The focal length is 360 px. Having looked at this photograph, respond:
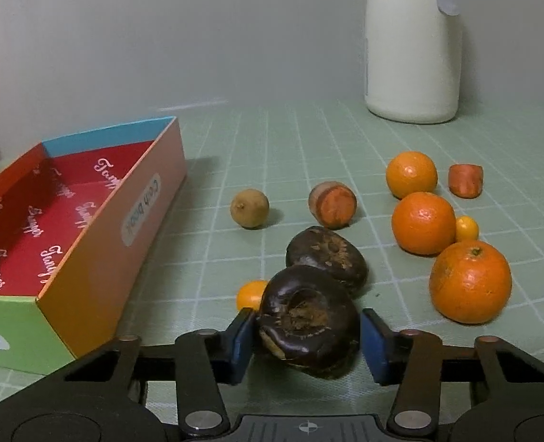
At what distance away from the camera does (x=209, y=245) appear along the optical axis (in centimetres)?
23.9

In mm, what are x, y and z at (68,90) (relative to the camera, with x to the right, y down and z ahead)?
(-359, -225, 520)

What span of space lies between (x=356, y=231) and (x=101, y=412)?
200 mm

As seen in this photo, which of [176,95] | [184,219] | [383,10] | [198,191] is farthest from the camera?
[176,95]

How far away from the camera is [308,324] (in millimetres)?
136

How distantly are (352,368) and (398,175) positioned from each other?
15.2 cm

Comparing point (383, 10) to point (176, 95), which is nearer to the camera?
point (383, 10)

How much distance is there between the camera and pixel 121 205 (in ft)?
0.643

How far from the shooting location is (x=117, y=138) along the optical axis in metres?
0.321

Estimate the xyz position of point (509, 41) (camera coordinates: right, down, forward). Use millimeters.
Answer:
(388, -308, 442)

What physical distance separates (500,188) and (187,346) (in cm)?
28.6

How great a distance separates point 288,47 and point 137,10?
0.810 ft

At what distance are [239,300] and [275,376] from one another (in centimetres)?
4.2

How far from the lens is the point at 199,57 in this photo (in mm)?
497

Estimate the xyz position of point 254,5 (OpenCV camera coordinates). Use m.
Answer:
(-0.033, -0.316, 0.455)

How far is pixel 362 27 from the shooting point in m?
0.464

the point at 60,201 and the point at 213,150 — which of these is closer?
the point at 60,201

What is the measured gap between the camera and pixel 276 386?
14.2cm

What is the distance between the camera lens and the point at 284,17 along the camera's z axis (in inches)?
18.26

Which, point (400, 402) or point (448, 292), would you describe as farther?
point (448, 292)

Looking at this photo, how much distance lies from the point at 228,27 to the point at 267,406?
50.2 centimetres

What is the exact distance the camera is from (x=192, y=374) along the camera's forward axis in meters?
0.079

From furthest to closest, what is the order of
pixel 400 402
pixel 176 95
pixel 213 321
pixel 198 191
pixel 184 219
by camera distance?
pixel 176 95 > pixel 198 191 > pixel 184 219 > pixel 213 321 > pixel 400 402
